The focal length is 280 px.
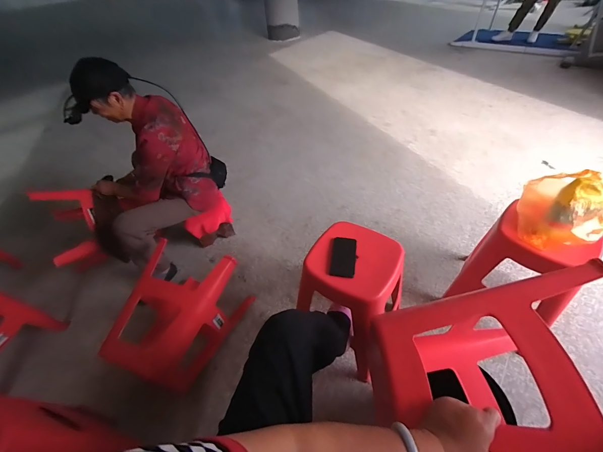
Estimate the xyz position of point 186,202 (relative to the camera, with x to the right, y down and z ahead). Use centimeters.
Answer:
(-56.2, -11.7, 137.1)

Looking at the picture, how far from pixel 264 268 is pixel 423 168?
127.6 centimetres

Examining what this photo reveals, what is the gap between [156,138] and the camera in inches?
44.60

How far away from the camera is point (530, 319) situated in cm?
53.0

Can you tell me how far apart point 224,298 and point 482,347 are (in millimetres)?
1086

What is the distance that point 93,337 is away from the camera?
1.362 m

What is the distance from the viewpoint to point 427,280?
1.371 m

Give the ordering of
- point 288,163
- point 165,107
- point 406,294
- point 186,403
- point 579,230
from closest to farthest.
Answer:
1. point 579,230
2. point 186,403
3. point 165,107
4. point 406,294
5. point 288,163

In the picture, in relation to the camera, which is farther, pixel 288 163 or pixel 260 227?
pixel 288 163

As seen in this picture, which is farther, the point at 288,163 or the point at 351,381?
the point at 288,163

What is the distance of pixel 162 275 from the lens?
1.481 metres

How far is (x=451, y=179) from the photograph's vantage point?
182.5 centimetres

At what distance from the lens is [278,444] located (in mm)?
334

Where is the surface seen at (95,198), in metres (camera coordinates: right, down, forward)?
(-1.026, -0.137, 1.399)

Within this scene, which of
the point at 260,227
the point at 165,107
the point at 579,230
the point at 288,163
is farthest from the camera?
the point at 288,163

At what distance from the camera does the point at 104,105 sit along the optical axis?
1.010 m

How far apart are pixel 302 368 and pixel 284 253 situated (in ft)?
3.295

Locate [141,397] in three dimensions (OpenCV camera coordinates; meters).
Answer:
(-0.624, 0.668, 1.095)

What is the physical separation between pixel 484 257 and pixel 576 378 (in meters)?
0.620

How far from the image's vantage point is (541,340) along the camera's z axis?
19.70 inches

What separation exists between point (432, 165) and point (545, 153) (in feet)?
2.799

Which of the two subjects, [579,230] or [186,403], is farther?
[186,403]

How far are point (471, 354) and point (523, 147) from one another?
79.35 inches
